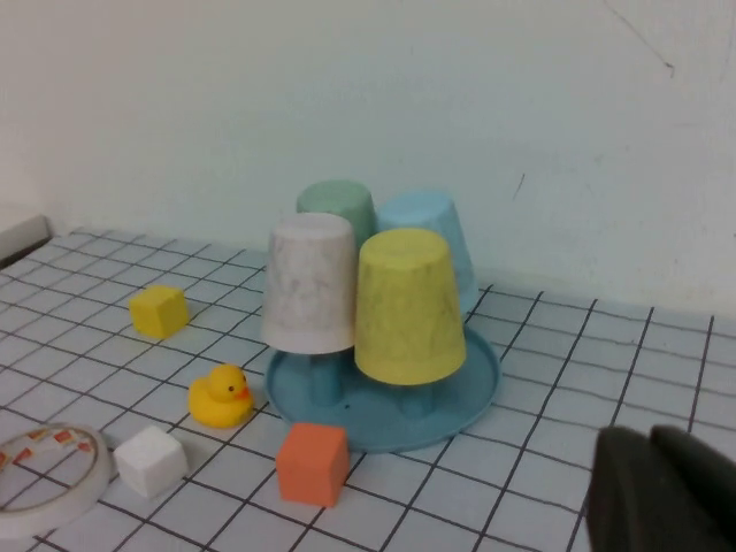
1. Quick one: depth of the stand located at (385, 408)?
Approx. 0.45 meters
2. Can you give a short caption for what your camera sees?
Upside-down cups and small toys on a grid-lined table
3. Compute the depth of the point at (541, 90) in camera coordinates.
Approx. 0.52 meters
4. Is the point at (704, 293) more distant from the camera than 0.4 meters? Answer yes or no.
Yes
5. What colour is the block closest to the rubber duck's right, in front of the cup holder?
The block is orange.
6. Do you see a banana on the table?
No, there is no banana in view.
